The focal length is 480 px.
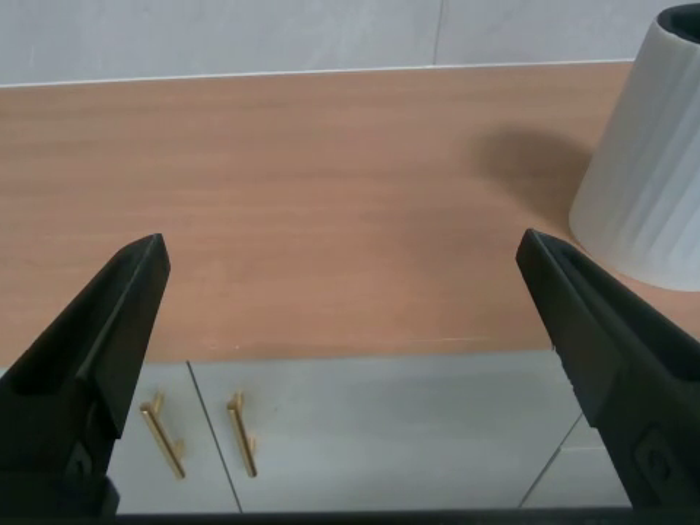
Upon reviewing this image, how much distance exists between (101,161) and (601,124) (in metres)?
0.697

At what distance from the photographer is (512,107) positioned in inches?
29.78

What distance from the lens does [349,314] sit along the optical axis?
405 millimetres

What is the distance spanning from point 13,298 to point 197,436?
0.226m

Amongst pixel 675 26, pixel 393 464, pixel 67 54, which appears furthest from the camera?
pixel 67 54

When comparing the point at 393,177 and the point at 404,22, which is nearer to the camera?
the point at 393,177

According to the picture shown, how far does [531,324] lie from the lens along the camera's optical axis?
0.406m

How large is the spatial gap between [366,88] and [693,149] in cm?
53.2

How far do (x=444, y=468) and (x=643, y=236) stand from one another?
35.9cm

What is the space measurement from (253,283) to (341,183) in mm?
196

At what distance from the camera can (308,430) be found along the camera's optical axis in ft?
1.630

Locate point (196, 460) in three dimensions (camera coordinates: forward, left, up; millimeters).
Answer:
(525, 177, -228)

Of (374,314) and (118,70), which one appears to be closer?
(374,314)

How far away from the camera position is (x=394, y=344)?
1.263 feet

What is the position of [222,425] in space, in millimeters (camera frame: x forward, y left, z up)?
(469, 130, -166)

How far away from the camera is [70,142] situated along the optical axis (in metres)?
0.620

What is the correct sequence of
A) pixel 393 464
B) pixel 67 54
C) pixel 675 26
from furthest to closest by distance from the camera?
1. pixel 67 54
2. pixel 393 464
3. pixel 675 26

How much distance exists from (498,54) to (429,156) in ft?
1.170

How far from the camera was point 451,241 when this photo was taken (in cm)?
48.9

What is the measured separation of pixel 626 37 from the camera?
862 mm

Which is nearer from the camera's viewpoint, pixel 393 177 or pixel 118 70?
pixel 393 177

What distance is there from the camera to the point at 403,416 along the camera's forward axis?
49.2 centimetres

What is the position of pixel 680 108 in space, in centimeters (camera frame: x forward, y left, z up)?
(36.5, -24.3, 11.3)
